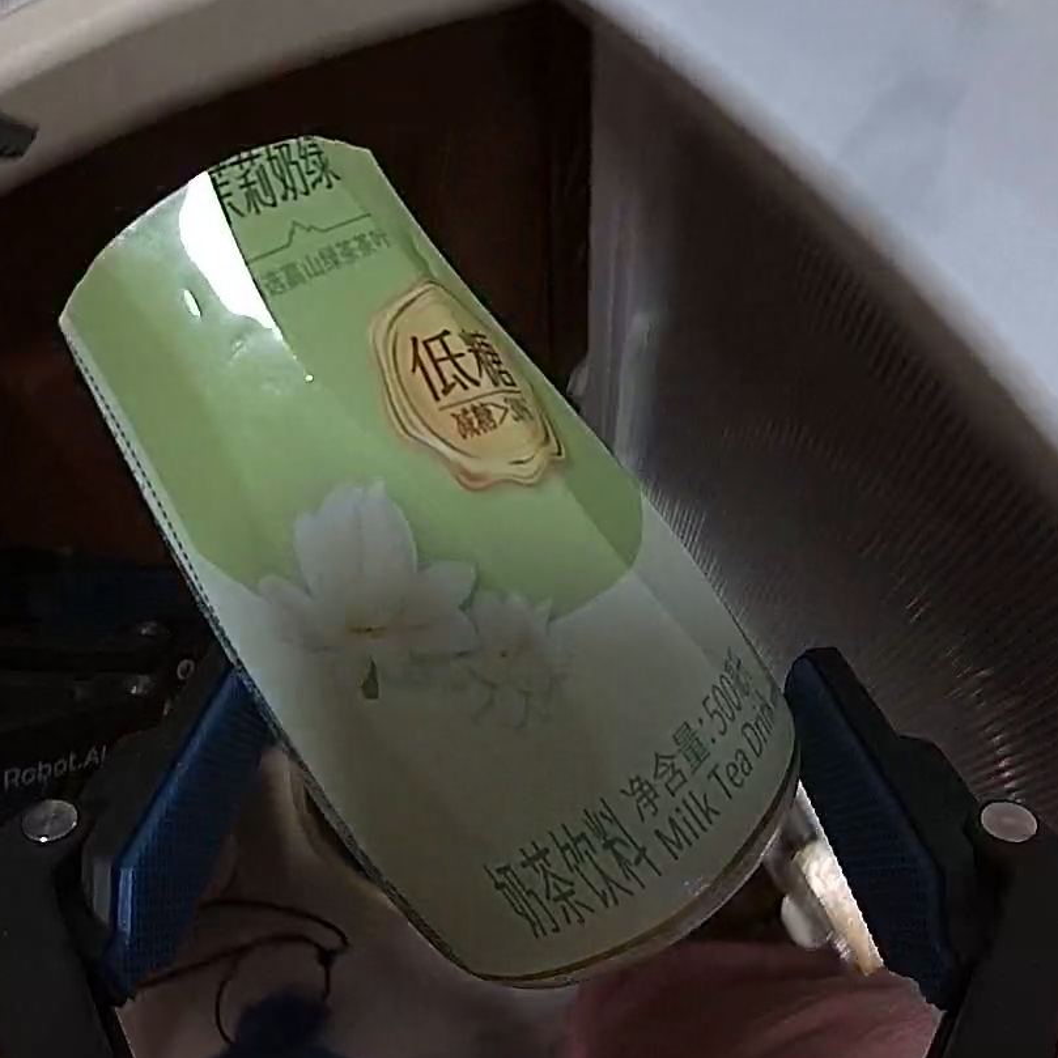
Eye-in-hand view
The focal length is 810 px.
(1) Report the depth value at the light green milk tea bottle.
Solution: around 9.0 centimetres
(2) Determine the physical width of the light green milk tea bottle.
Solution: around 5.5 centimetres
